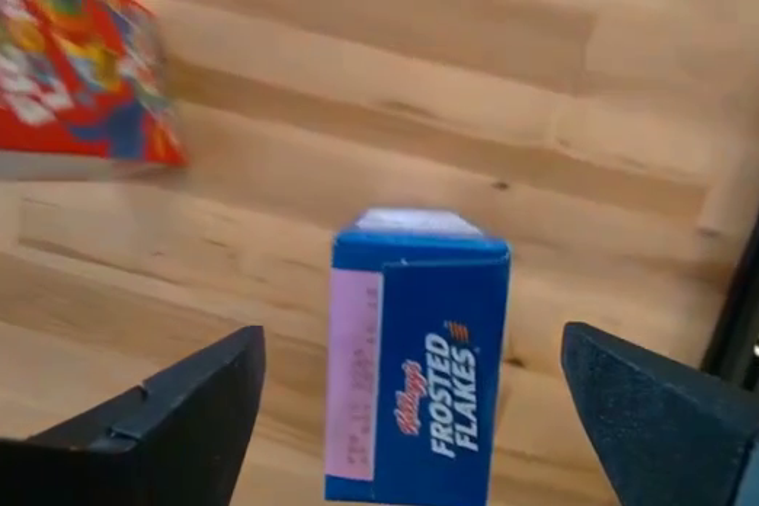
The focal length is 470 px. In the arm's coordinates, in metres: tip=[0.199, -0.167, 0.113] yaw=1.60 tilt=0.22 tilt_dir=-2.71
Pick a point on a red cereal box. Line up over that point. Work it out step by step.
Red cereal box: pixel (34, 79)
Spot straight below the gripper: (420, 333)
Error right in the picture: about -0.112 m
Error up in the picture: about 0.065 m
Picture right, in the arm's axes = (cos(yaw), sin(yaw)) = (cos(1.60), sin(1.60)) = (-0.029, 1.000)
Picture up, in the arm's axes = (-sin(yaw), cos(yaw)) = (-1.000, -0.029)
Move = error right * picture right + error up * picture up = -0.112 * (-0.029, 1.000) + 0.065 * (-1.000, -0.029) = (-0.062, -0.114) m
Goal = tip + move = (0.199, -0.167) + (-0.062, -0.114) = (0.137, -0.281) m
Length of the move = sqrt((-0.062)^2 + (-0.114)^2) = 0.130 m
Lined up before the move (within 0.02 m)? 0.130 >= 0.02, so no
